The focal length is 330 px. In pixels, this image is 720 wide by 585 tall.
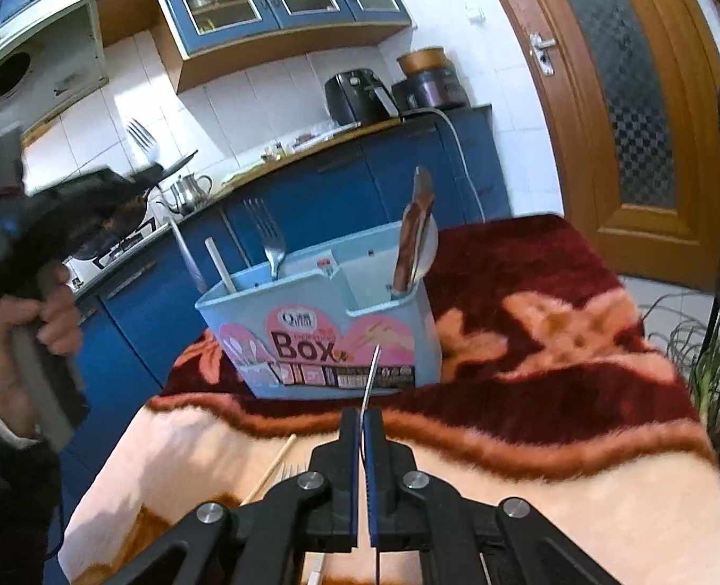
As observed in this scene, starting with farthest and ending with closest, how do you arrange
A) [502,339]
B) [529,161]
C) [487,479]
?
[529,161]
[502,339]
[487,479]

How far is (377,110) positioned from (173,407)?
122.1 cm

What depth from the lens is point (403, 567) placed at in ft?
0.395

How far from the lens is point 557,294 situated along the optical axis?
0.264m

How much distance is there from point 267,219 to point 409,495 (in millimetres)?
241

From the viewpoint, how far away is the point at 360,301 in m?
0.282

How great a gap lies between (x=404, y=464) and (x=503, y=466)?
108 mm

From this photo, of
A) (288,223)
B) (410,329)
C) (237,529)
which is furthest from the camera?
(288,223)

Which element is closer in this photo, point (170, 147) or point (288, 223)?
point (288, 223)

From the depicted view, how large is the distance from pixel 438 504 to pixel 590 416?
0.152 metres

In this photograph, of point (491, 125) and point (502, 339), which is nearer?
point (502, 339)

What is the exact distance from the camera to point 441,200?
118.7 centimetres

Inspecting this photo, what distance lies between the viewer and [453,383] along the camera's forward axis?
22.4 cm

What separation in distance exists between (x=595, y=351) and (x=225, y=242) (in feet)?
2.616

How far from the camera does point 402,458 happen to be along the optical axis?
8.7 centimetres

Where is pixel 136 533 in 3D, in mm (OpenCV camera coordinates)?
(-202, 205, 177)

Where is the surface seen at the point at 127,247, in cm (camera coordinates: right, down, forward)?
(-69.2, -16.0, 79.3)

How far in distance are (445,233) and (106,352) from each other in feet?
2.655

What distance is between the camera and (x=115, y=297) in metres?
0.629

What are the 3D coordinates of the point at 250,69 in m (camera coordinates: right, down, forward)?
(-0.473, -1.010, 1.143)

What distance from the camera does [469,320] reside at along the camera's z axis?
0.284 meters

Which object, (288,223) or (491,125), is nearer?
(288,223)

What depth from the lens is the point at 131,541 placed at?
16.9 cm
